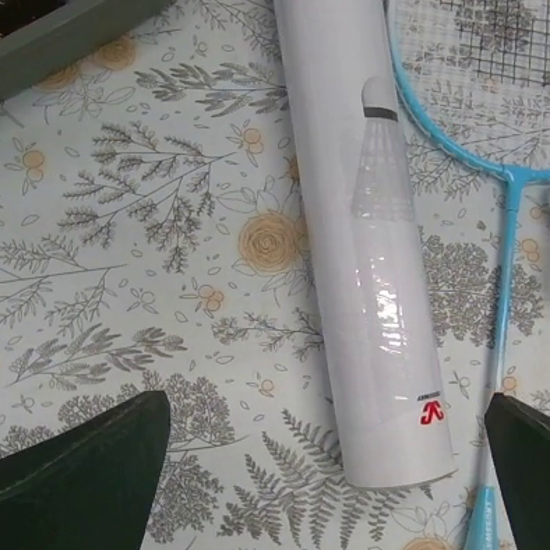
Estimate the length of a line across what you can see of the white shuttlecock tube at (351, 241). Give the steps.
Real span ≈ 6.2 cm
Opposite edges: (311, 248), (417, 232)
Apparent span = √((417 - 311)² + (248 - 232)²) = 107 px
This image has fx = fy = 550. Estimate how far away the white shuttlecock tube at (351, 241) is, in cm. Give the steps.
Distance from the camera = focal length · real span / apparent span = 550 · 6.2 / 107 = 31.9 cm
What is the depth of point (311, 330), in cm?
36.0
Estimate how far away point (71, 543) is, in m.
0.096
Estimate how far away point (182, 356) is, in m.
0.350
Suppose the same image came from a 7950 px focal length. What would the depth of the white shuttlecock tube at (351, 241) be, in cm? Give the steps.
Distance from the camera = focal length · real span / apparent span = 7950 · 6.2 / 107 = 460.7 cm
